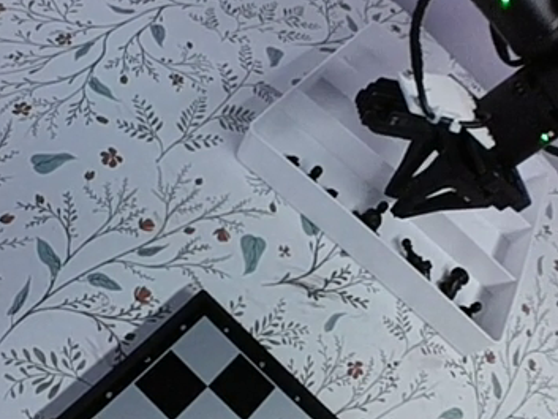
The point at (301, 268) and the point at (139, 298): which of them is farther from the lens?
point at (301, 268)

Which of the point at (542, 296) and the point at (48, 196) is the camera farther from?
point at (542, 296)

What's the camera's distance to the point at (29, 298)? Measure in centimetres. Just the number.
30.5

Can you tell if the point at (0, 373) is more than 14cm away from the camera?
yes

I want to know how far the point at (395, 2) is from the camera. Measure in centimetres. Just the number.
75.5

